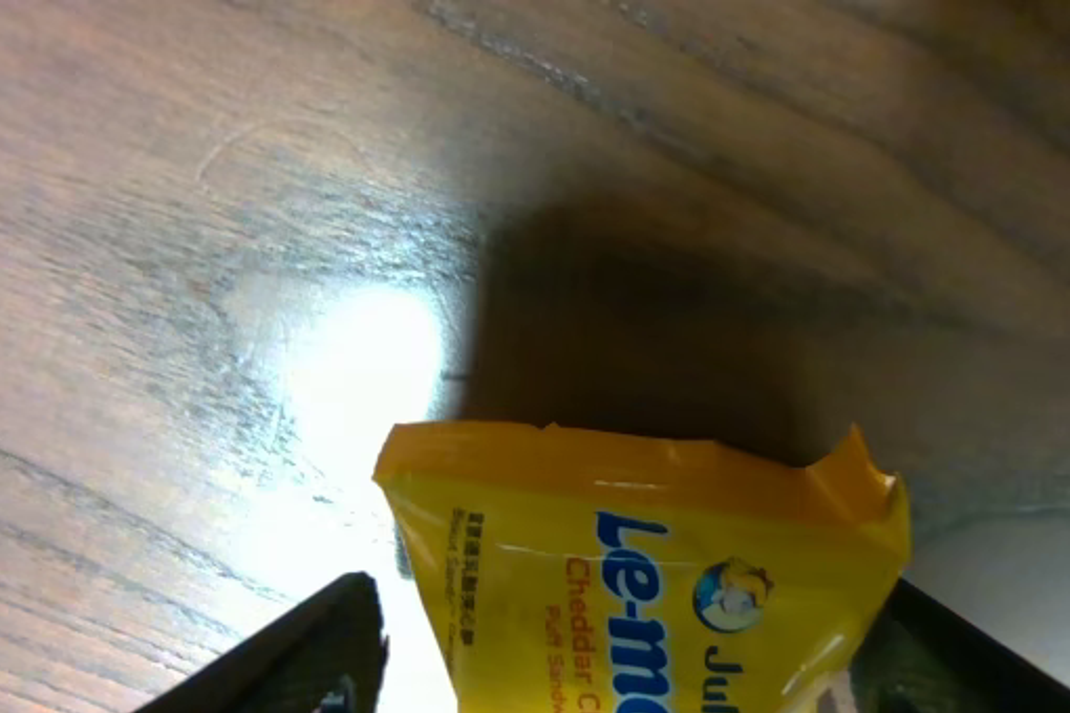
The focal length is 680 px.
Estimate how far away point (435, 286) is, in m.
0.089
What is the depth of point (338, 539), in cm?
10.4
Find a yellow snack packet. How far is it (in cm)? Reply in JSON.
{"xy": [657, 575], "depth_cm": 7.4}
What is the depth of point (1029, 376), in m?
0.088
